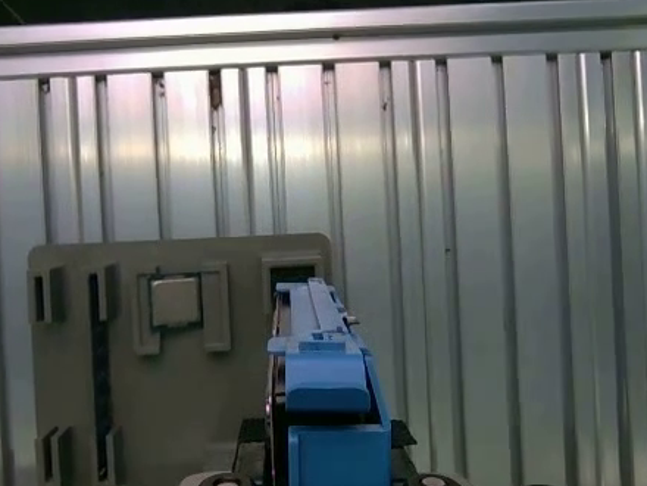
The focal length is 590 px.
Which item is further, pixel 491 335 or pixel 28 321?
pixel 491 335

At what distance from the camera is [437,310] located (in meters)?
0.422

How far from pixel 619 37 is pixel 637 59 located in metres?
0.021

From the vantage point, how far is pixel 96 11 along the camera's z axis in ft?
3.889

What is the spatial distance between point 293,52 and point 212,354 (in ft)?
0.711

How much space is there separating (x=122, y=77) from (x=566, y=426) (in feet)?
1.318

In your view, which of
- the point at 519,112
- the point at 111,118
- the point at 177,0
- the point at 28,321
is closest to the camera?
the point at 28,321

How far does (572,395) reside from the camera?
0.433 meters

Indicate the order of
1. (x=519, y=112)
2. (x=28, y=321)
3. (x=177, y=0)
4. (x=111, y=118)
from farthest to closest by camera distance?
(x=177, y=0) > (x=519, y=112) > (x=111, y=118) > (x=28, y=321)

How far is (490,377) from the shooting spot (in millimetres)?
427

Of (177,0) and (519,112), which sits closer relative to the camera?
(519,112)

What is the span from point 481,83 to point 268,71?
15.2 centimetres

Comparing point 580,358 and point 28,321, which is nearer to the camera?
point 28,321

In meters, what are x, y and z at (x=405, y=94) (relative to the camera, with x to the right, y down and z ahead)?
(0.057, -0.105, 0.413)

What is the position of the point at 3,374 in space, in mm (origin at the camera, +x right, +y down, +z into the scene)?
(-226, 93, 400)

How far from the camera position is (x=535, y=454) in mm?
432

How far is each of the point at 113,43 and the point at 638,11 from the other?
372 millimetres

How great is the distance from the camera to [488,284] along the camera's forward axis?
425mm

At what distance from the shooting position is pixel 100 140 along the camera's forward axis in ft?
1.309

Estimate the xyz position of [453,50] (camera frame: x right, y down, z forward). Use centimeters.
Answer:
(9.2, -13.6, 41.3)

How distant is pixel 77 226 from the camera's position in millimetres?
398

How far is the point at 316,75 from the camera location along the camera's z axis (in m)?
0.407

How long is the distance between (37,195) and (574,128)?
383 mm
